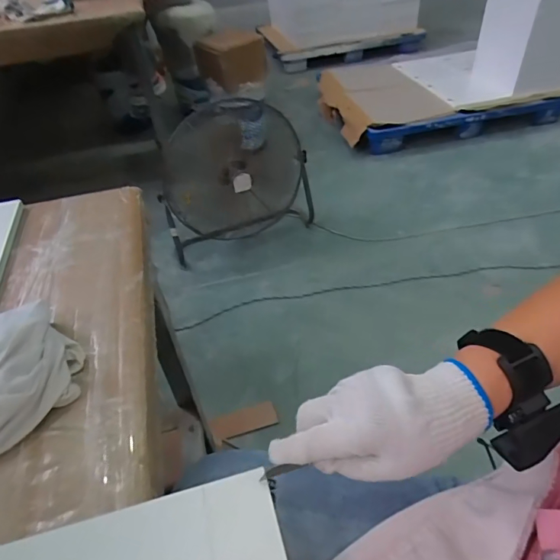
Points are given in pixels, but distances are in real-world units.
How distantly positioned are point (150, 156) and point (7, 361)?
1815 mm

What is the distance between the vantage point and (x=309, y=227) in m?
1.856

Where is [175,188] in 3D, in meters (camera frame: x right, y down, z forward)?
(-0.395, -0.346, 1.644)

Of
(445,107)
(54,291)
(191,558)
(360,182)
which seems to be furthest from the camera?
(445,107)

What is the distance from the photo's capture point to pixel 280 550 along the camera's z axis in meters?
0.300

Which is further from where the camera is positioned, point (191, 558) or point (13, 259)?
point (13, 259)

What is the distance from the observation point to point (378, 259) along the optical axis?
5.416 ft

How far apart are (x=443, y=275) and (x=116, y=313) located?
1337mm

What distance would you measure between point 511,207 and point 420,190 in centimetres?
38.6

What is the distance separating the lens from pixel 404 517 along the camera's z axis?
0.364m

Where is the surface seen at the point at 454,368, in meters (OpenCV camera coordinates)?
(0.133, 0.067, 0.329)

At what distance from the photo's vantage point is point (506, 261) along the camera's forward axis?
1611 millimetres

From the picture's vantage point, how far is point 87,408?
0.398 m

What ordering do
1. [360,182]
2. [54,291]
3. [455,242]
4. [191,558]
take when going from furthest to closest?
[360,182], [455,242], [54,291], [191,558]

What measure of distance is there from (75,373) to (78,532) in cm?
15.6

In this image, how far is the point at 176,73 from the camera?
258.2 centimetres

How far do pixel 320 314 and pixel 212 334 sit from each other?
1.222ft

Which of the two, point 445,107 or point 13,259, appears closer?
point 13,259

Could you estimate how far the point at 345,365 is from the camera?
1.376 meters

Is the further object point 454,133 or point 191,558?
point 454,133

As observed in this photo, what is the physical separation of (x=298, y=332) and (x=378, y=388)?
1.125m

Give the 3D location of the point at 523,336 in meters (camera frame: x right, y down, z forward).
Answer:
(0.198, 0.045, 0.351)

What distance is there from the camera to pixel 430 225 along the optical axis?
5.828 ft
